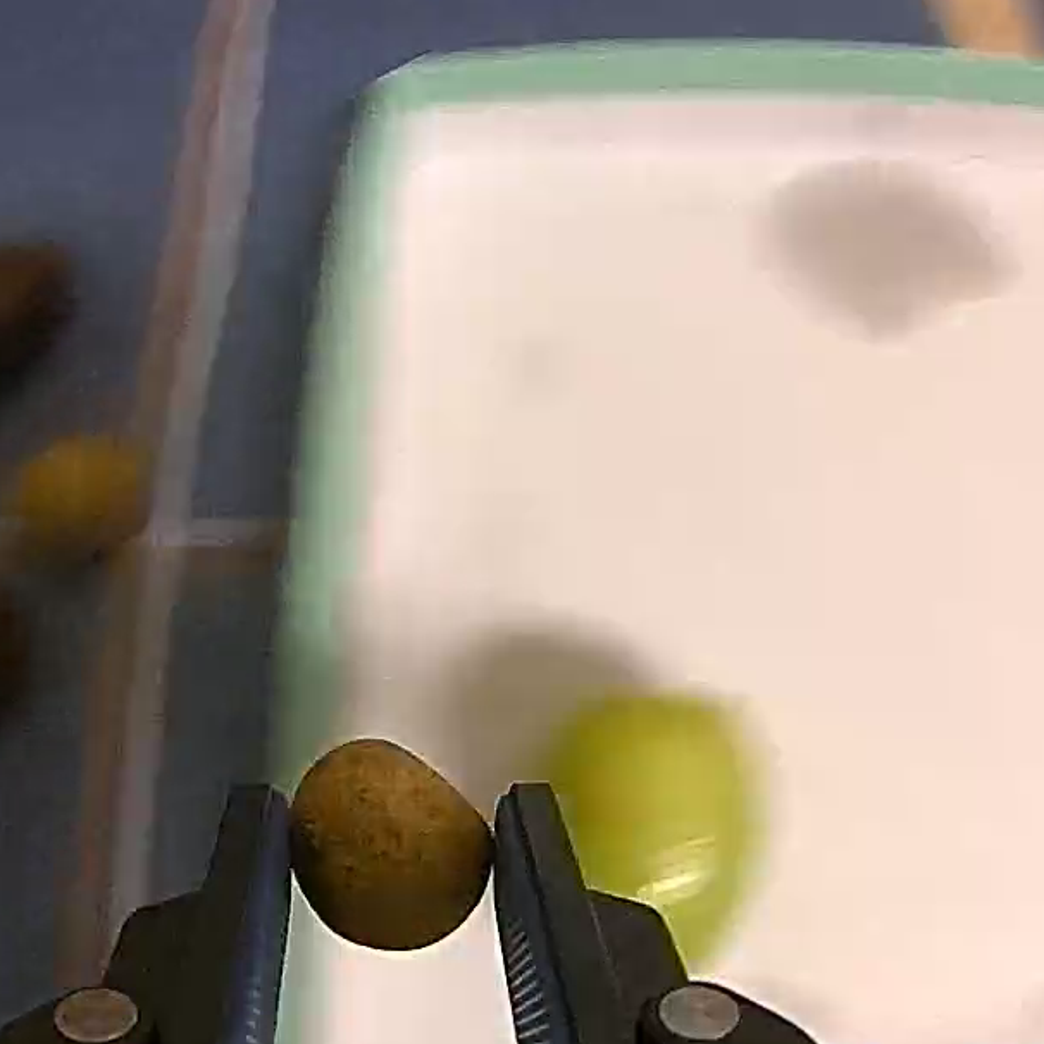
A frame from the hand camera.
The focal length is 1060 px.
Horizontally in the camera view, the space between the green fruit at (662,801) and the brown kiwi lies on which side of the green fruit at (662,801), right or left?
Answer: Left
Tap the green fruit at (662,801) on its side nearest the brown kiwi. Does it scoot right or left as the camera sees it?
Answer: Right
